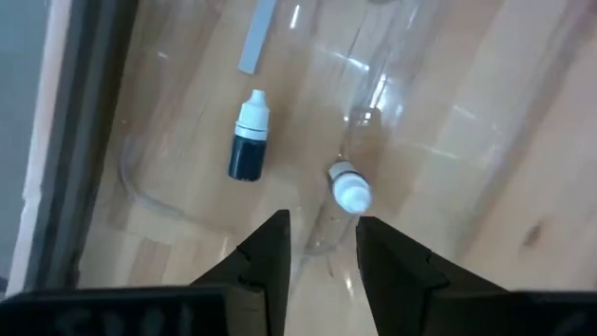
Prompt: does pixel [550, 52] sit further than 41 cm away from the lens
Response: nope

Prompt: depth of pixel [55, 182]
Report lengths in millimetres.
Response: 171 mm

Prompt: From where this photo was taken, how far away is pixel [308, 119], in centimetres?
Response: 17.8 cm

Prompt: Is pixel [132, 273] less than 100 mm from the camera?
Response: nope

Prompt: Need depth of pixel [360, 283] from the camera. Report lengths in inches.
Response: 8.1 in

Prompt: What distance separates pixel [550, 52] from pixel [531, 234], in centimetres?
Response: 11.4 cm

